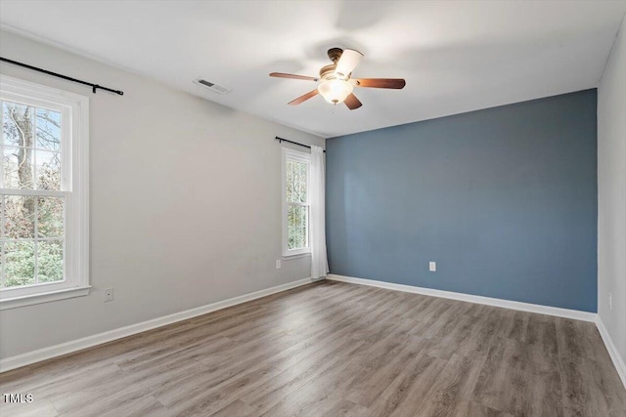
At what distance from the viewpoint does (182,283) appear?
354cm

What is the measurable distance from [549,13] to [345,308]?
3.43 meters

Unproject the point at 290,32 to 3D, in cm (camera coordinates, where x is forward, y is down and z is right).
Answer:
(244, -137, -18)

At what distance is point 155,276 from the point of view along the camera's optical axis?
3289 millimetres

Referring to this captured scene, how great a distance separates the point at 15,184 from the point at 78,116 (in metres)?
0.74

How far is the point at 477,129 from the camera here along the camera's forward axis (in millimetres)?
4258

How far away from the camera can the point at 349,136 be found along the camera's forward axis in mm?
5520

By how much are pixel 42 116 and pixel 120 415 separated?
246cm

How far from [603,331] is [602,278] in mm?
546

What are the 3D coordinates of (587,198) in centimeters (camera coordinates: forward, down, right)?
(356, -11, 312)

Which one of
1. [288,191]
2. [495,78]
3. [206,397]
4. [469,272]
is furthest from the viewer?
[288,191]

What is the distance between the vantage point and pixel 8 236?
2.47 meters

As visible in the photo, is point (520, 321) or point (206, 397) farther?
point (520, 321)

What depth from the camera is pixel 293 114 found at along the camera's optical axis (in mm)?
4438

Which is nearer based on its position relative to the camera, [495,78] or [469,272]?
[495,78]

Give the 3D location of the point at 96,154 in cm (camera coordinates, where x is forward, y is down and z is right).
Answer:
(287, -49, -199)

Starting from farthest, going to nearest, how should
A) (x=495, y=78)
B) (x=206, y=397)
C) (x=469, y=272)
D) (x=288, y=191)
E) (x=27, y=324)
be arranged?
1. (x=288, y=191)
2. (x=469, y=272)
3. (x=495, y=78)
4. (x=27, y=324)
5. (x=206, y=397)

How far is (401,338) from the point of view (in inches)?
119

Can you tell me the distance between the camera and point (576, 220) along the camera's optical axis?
3.61 metres

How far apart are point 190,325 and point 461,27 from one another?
3.71 m

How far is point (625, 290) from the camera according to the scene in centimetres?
225

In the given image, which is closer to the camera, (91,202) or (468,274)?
(91,202)

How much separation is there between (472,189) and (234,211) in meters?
3.26
